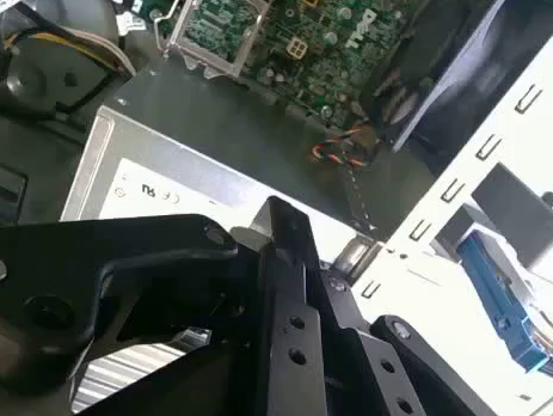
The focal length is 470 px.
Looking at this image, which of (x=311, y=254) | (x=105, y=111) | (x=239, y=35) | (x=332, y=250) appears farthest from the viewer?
(x=239, y=35)

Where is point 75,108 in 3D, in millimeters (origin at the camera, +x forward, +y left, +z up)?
(353, 150, 74)

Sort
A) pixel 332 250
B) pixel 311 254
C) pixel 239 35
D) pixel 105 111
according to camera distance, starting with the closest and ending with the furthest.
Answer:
1. pixel 311 254
2. pixel 105 111
3. pixel 332 250
4. pixel 239 35

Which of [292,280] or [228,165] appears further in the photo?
[228,165]

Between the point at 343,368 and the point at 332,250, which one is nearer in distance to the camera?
the point at 343,368

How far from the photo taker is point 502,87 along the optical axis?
0.189 m

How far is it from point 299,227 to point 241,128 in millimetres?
137

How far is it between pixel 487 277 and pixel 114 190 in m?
0.257

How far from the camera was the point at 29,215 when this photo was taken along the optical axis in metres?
0.262

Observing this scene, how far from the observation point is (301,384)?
7.4 cm

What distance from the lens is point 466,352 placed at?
48.0 cm

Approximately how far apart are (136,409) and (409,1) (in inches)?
12.41

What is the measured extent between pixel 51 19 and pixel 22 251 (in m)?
0.303

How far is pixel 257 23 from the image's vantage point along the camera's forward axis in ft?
1.007

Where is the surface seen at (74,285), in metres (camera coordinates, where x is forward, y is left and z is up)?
(0.075, 0.033, -0.013)

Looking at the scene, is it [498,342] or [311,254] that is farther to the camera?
[498,342]

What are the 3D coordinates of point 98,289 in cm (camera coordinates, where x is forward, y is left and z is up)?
(7.7, 3.0, -1.4)

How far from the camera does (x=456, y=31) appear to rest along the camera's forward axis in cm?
20.7

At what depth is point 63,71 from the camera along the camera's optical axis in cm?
34.0

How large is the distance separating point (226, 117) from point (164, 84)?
0.038m

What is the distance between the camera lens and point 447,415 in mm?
94

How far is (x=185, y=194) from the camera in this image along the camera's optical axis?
219 mm

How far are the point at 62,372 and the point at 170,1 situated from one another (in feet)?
0.963
